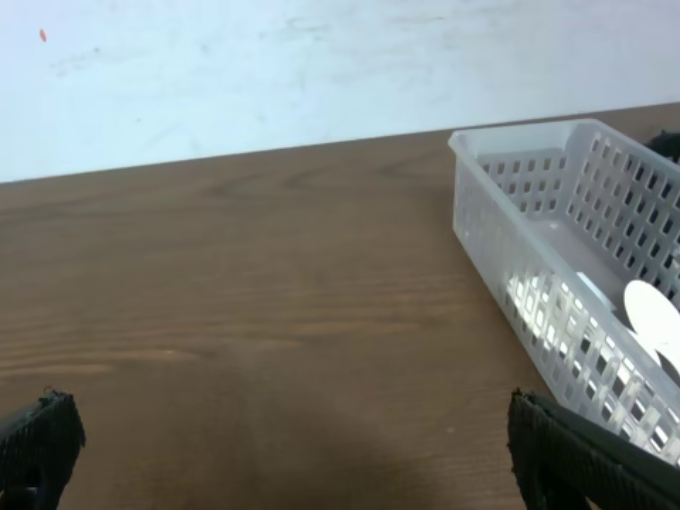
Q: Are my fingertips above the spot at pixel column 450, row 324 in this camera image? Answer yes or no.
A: No.
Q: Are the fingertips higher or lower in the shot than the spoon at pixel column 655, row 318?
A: Lower.
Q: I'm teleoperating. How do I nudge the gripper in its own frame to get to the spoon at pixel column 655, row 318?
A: 241 mm right / 95 mm down / 181 mm forward.
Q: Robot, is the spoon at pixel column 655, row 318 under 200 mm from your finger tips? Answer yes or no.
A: No.
